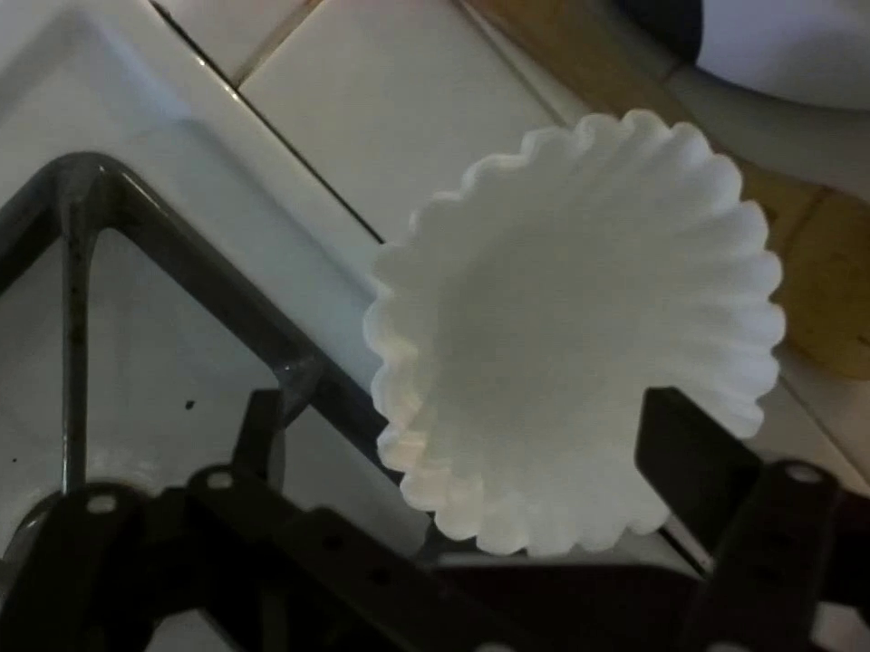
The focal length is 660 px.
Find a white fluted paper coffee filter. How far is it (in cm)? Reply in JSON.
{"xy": [571, 307], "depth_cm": 27.1}
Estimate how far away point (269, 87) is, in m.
0.24
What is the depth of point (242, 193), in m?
0.25
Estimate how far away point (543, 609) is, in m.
0.09
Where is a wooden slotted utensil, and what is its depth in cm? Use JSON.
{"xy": [844, 281], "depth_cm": 28.2}
